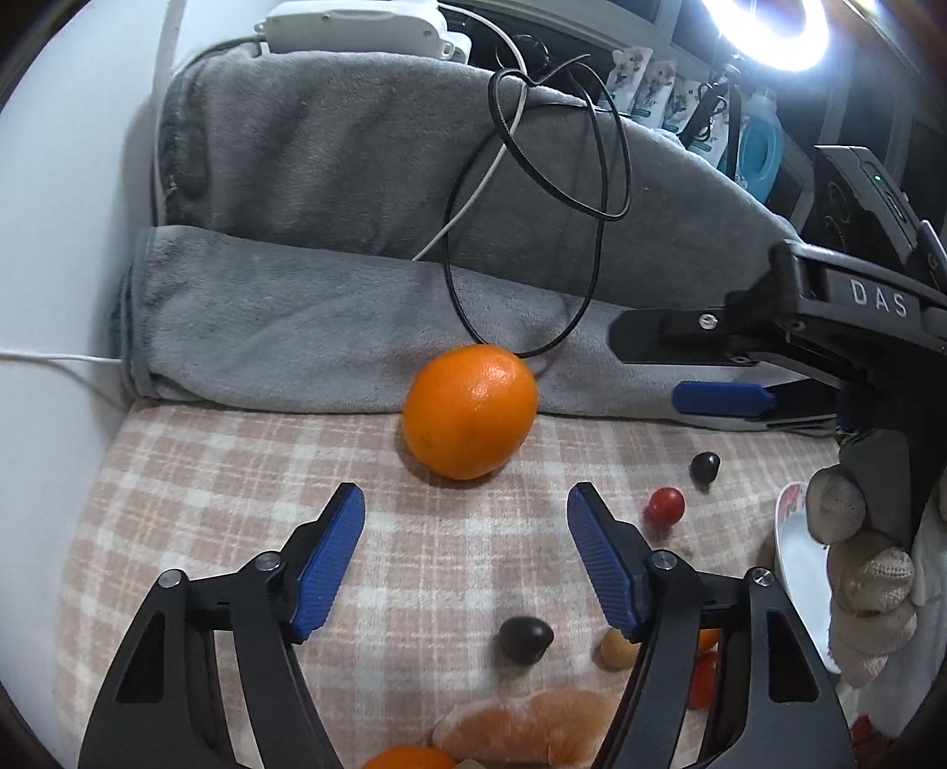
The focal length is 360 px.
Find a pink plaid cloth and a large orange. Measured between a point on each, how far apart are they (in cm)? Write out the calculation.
Pink plaid cloth: at (199, 490), depth ≈ 14.5 cm
Large orange: at (472, 404), depth ≈ 16.5 cm
Gap across the image ≈ 14.8 cm
Depth gap = 16.5 - 14.5 = 2.0 cm
Straight-line distance = √(gap across the image² + depth gap²) = √(14.8² + 2.0²) = 14.9 cm
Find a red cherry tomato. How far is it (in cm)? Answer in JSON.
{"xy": [666, 506], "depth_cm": 18.8}
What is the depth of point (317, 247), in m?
0.206
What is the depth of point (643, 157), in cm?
17.6
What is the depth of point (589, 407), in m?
0.244
